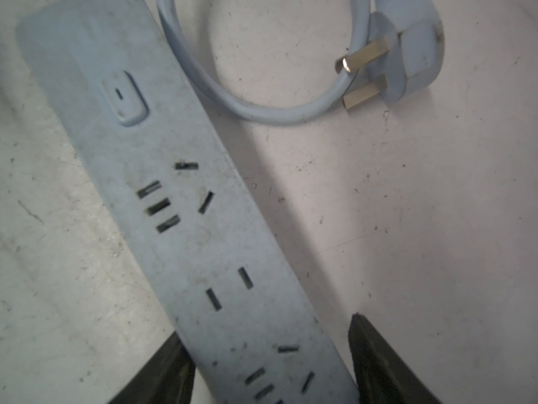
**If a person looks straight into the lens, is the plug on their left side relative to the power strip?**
yes

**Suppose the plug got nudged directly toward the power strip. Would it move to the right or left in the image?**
left

